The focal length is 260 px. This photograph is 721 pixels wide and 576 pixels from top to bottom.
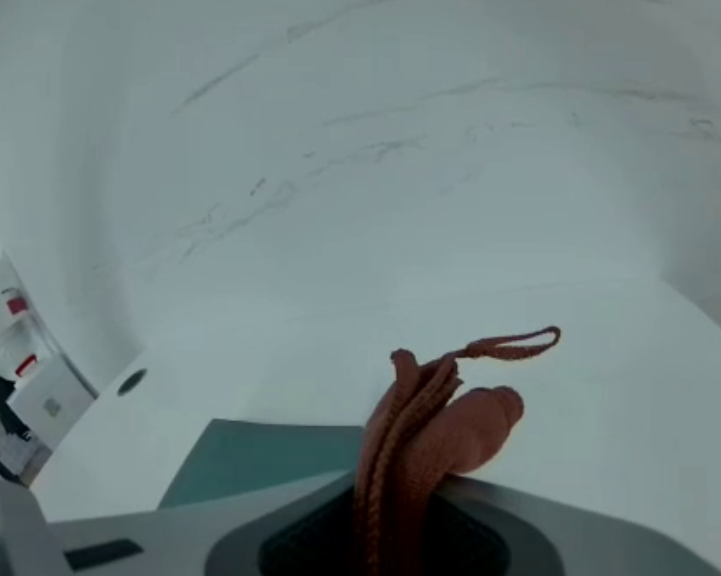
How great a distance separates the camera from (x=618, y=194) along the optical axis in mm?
193

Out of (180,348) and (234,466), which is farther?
(180,348)

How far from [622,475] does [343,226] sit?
308mm

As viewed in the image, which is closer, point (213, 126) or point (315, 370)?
point (315, 370)

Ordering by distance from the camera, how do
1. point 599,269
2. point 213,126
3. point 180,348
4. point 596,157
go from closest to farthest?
point 596,157
point 599,269
point 213,126
point 180,348

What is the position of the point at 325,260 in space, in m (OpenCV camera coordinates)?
(-0.040, -0.032, 0.312)

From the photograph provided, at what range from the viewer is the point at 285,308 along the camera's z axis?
355 millimetres

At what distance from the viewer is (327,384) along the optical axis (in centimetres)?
21.4

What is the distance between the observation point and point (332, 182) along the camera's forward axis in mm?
273

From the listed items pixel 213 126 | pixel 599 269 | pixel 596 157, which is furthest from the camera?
pixel 213 126

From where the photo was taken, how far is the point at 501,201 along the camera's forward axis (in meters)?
0.237

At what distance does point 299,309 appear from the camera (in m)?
0.349

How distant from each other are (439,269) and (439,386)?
0.669 ft

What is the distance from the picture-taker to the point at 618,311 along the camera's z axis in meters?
0.175

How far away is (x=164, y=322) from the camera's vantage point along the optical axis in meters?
0.442

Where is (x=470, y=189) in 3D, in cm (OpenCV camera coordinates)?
(10.2, -9.8, 24.1)

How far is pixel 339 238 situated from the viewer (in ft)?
0.975

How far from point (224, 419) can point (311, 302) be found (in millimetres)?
178

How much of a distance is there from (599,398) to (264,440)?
0.754 ft

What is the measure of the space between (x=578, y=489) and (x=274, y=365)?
10.75 inches

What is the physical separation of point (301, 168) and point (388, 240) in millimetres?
118

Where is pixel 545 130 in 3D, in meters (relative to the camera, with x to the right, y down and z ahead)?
(0.161, -0.154, 0.198)

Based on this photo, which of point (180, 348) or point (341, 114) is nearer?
point (341, 114)
